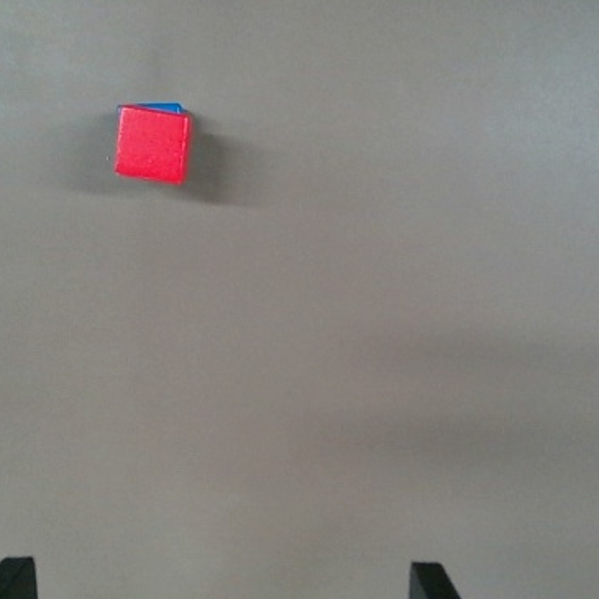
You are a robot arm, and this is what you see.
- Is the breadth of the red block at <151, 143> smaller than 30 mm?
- no
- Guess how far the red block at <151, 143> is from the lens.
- about 466 mm
